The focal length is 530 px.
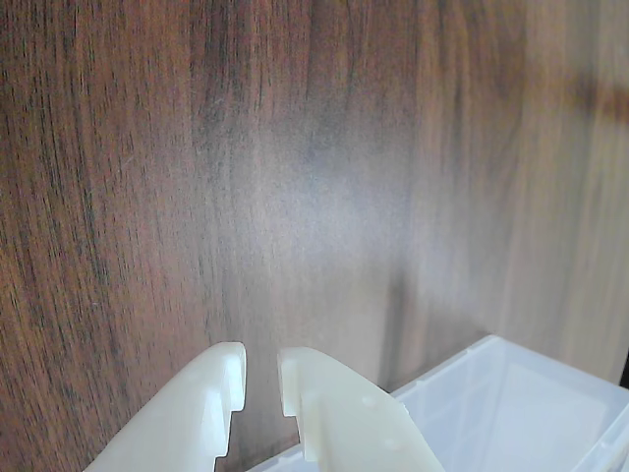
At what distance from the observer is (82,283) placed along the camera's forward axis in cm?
16.6

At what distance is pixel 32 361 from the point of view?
0.533 ft

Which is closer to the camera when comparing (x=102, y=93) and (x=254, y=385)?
(x=102, y=93)

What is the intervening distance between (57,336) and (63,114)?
6.9cm

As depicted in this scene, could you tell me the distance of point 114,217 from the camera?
168mm

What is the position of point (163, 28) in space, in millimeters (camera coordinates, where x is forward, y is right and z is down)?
(164, -46, -62)

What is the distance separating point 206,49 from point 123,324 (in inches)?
3.79

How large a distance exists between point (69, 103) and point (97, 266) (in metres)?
0.051

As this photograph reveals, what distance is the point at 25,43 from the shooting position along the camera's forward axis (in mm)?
141

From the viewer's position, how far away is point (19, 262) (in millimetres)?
153

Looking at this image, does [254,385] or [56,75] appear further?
[254,385]

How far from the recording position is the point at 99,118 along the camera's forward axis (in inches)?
6.22

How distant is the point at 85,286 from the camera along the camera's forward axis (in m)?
0.167

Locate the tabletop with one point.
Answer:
(197, 147)

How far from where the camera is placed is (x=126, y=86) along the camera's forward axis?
0.161m

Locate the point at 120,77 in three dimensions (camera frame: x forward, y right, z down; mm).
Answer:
(159, -57, -45)
